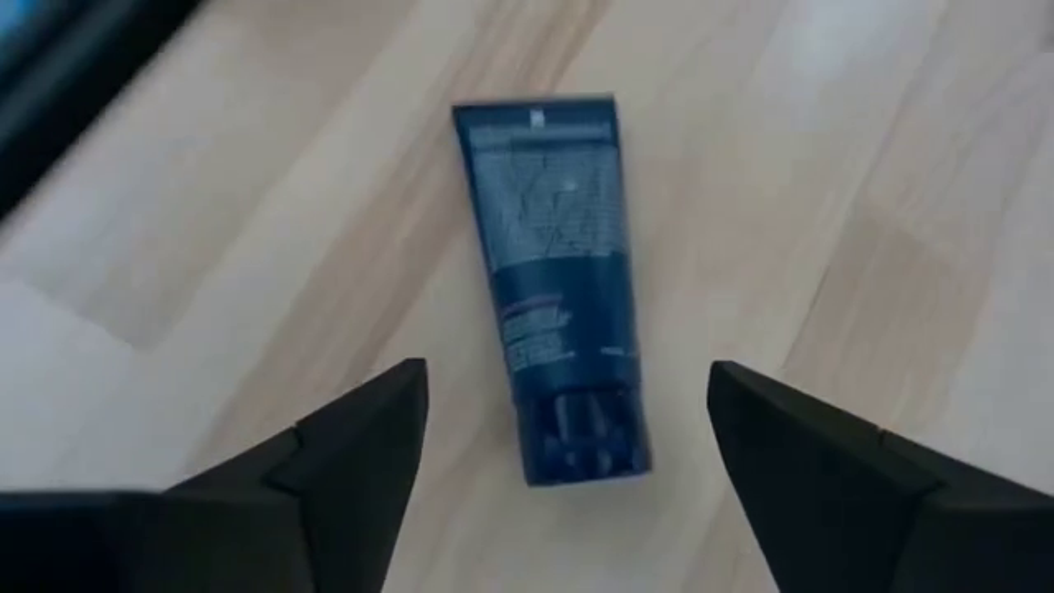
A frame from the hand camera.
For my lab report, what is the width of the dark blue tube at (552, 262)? 3.4 centimetres
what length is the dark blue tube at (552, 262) 9.4 centimetres
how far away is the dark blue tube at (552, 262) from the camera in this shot 12.8 centimetres
